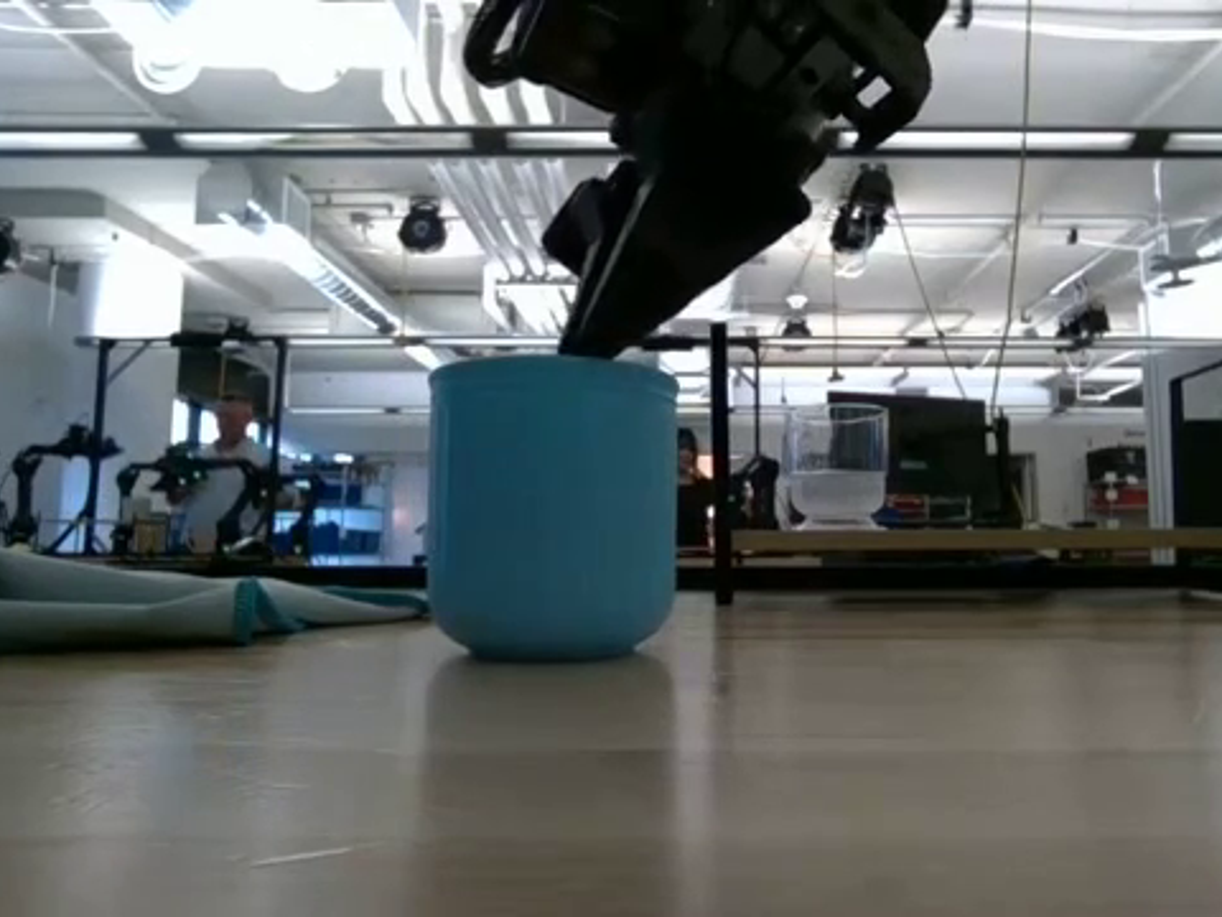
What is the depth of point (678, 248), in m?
0.255
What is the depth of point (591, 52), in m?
0.280
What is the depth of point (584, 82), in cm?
29.5
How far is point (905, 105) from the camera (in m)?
0.216
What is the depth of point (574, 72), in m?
0.291
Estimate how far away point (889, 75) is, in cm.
21.0
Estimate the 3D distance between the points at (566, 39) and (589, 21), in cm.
1.3
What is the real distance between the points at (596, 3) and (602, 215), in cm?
6.5
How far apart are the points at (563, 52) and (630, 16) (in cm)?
3.1
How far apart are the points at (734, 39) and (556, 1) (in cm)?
6.1
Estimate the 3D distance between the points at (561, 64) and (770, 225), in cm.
9.9
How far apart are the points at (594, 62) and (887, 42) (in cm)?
11.4
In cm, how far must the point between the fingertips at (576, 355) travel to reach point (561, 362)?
1.1
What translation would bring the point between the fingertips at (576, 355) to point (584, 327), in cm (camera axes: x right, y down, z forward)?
0.4, -0.7, -1.4
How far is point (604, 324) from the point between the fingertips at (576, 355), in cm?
1.7
